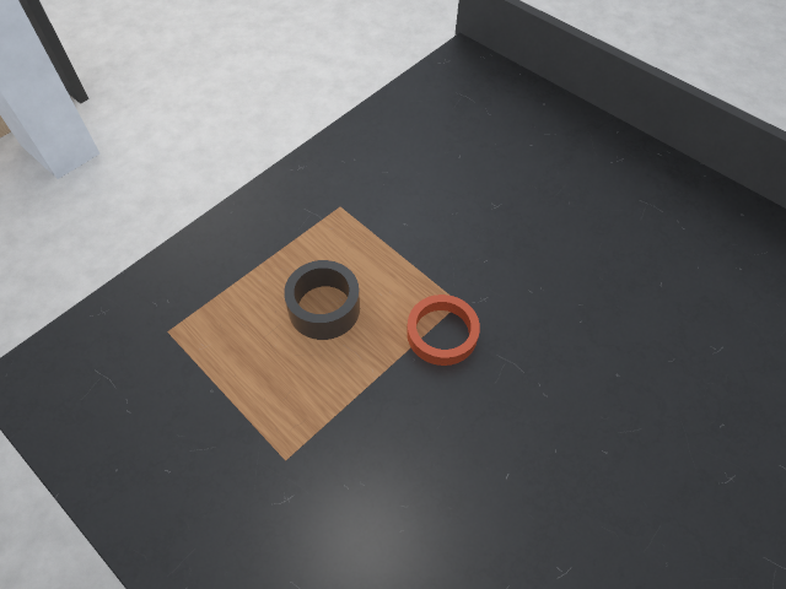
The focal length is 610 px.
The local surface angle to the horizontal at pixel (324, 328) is 89 degrees.
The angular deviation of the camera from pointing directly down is 32 degrees.
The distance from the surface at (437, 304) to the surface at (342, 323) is 140 mm.
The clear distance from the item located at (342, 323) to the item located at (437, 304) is 72 mm.
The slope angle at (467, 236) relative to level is 0 degrees.
